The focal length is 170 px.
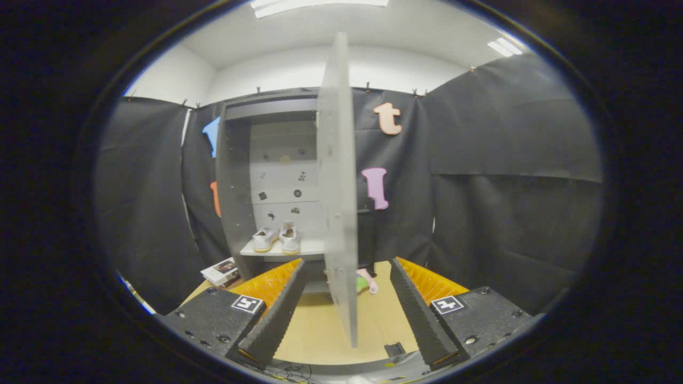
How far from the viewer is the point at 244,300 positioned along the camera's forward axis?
0.068 meters

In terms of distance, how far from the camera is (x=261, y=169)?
761 millimetres

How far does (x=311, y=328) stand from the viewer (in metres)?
0.487

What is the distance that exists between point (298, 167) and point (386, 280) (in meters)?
0.842

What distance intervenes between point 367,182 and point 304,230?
0.537 meters

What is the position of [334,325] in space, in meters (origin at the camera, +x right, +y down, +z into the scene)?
(-0.045, 0.566, 0.510)

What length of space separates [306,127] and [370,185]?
577 mm

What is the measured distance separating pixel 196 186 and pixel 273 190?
813mm

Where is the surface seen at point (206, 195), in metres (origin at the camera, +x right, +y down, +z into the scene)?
(-1.032, -0.030, 0.990)

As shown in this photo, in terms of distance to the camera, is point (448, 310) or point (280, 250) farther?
point (280, 250)

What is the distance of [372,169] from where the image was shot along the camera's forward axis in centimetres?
112.5

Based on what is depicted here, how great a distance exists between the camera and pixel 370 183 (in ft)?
3.679

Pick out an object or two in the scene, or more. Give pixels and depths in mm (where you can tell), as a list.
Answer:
- small white box (221,272): 666 mm
- grey shoe cabinet (237,186): 636 mm
- wooden floor (319,330)

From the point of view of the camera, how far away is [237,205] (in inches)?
24.65

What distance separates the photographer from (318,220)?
32.99 inches

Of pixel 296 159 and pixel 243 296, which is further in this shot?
pixel 296 159

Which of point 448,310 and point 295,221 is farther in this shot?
point 295,221

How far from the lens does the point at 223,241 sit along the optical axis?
102.0 cm
